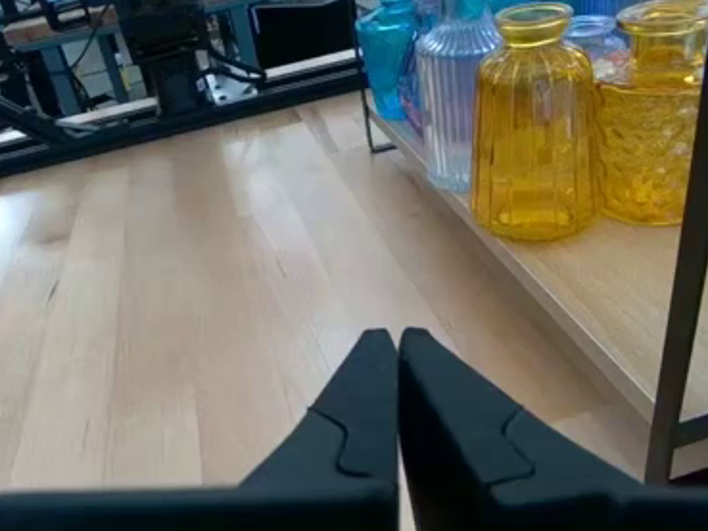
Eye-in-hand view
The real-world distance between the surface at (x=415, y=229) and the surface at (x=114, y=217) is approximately 27.6 cm.
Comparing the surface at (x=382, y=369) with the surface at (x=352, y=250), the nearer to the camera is the surface at (x=382, y=369).
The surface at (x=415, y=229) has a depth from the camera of 44.5 cm.
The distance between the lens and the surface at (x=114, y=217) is 54.4 cm.
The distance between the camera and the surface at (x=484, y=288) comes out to 37.6 cm.
